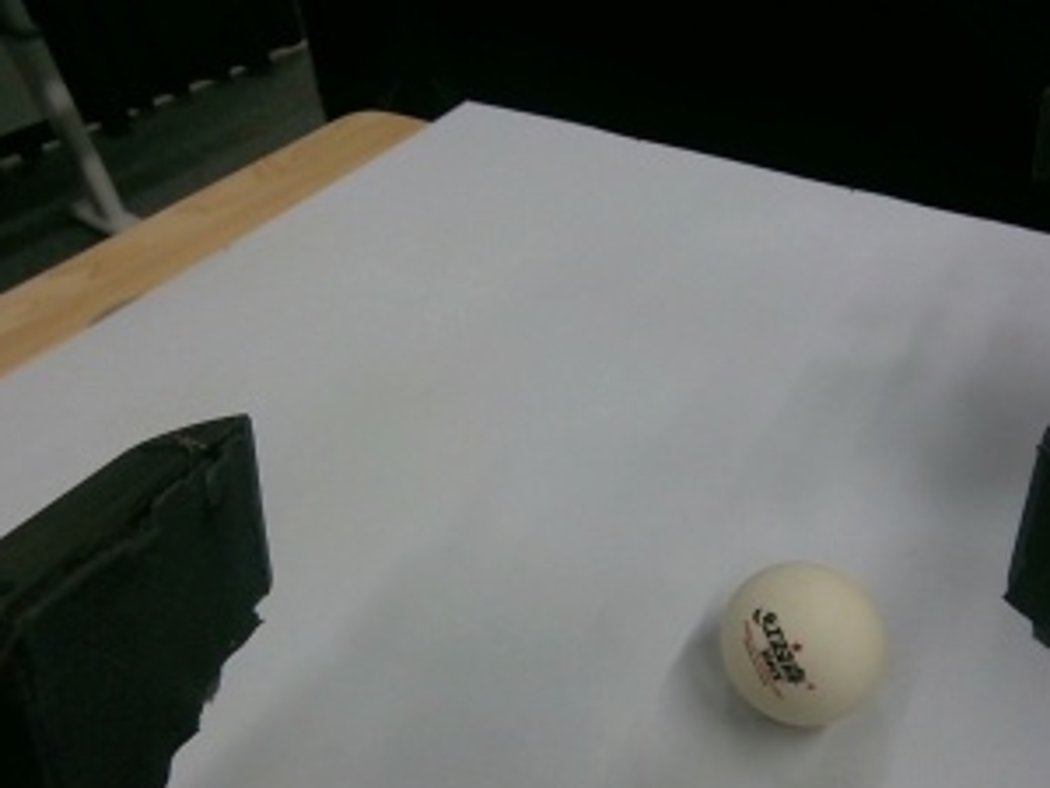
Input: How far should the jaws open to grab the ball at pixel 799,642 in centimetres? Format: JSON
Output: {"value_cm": 3.8}
